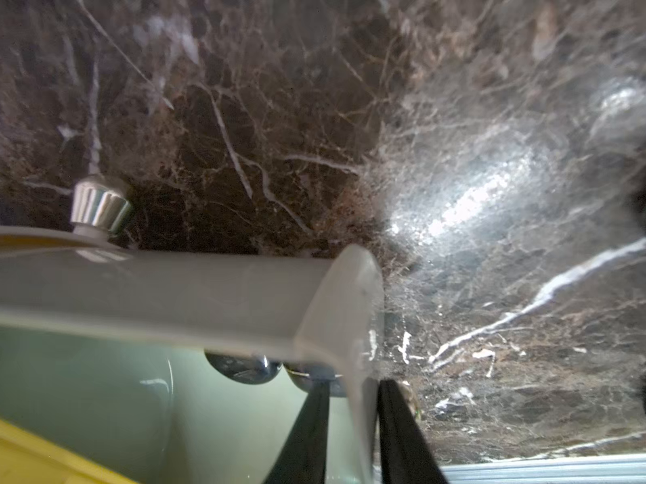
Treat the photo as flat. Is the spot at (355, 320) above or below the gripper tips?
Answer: above
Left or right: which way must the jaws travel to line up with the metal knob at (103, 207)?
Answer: left
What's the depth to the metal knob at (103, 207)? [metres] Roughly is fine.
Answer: 0.15 m
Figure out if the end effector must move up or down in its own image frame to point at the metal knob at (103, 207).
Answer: up
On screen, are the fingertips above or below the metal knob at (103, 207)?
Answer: below
